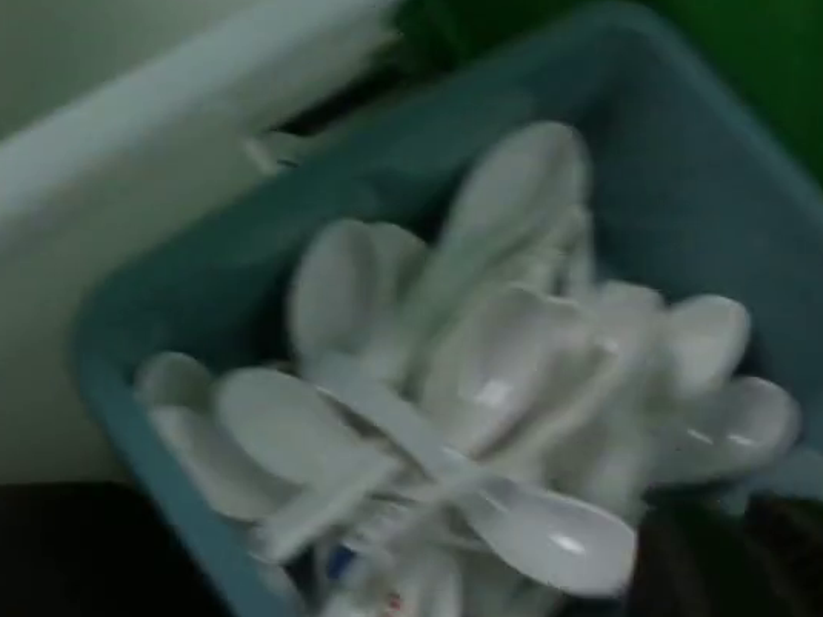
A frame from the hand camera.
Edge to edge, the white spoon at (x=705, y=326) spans 3.0 cm.
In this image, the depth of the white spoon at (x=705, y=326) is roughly 53.8 cm.
